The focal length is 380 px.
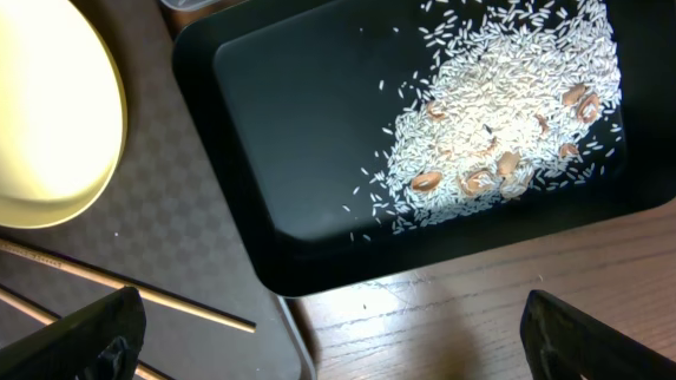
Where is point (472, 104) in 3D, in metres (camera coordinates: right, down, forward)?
(0.089, -0.057, 0.255)

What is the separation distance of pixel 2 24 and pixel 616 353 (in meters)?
0.375

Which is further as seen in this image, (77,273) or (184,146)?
(77,273)

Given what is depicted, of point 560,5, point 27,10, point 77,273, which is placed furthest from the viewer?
point 77,273

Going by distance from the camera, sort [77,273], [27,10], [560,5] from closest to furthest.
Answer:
[560,5] < [27,10] < [77,273]

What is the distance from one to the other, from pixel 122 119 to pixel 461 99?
0.233m

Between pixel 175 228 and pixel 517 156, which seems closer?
pixel 517 156

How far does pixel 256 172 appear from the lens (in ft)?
0.916

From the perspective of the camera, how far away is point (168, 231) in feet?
0.977

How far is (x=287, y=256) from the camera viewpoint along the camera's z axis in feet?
0.965

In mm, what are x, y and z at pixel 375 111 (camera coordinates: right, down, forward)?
(26, -54, 262)

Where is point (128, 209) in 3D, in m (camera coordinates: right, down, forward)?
(-0.165, 0.015, 0.295)

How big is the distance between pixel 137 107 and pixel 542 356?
0.929 ft

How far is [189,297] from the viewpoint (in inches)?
12.30

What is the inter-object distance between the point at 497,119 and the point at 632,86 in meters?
0.082

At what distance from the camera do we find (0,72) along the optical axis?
0.271m

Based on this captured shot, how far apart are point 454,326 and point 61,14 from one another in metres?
0.369

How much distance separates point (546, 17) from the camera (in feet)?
0.781

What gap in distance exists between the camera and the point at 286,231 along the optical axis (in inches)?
11.45

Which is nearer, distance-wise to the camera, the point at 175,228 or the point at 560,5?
the point at 560,5

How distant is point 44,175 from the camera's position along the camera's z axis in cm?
29.1

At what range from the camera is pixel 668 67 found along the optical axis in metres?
0.220

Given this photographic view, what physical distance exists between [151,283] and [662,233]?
388mm
